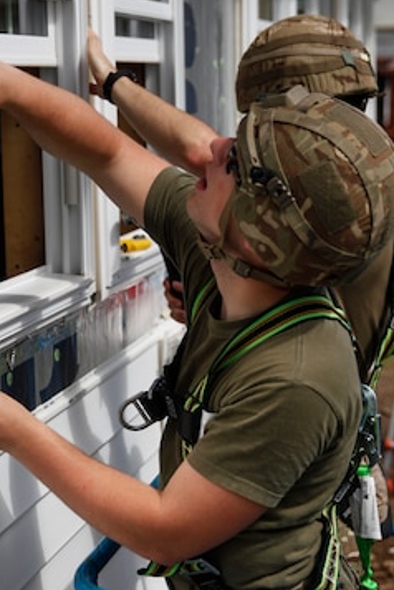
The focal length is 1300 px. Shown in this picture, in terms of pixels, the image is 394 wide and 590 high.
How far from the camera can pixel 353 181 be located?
217cm

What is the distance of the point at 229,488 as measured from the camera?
2222mm

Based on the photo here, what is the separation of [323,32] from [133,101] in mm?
580

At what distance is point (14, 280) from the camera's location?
133 inches

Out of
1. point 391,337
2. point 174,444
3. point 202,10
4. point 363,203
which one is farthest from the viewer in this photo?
point 202,10

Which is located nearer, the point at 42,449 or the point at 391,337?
the point at 42,449

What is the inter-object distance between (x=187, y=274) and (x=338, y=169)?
713 millimetres

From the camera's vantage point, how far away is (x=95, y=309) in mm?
3727

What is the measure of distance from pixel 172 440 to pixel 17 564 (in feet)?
2.08

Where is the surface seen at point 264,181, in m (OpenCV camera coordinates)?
(0.11, -0.19, 2.20)

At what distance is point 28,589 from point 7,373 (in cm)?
55

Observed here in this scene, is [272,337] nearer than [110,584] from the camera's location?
Yes

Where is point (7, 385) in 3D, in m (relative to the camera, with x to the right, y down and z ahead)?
(-0.44, 0.21, 3.01)

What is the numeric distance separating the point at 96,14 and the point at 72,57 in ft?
0.58

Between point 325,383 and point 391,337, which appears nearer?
point 325,383

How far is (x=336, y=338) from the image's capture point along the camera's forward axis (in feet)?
7.73

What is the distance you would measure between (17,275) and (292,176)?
143 cm

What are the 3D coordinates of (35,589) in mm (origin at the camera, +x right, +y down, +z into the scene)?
(-400, 731, 3189)

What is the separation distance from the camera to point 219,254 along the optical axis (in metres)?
2.39

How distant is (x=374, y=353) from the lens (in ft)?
10.2

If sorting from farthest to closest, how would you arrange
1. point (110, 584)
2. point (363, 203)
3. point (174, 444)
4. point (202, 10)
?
point (202, 10), point (110, 584), point (174, 444), point (363, 203)

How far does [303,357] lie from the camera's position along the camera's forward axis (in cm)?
228

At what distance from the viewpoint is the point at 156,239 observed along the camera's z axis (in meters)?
2.93
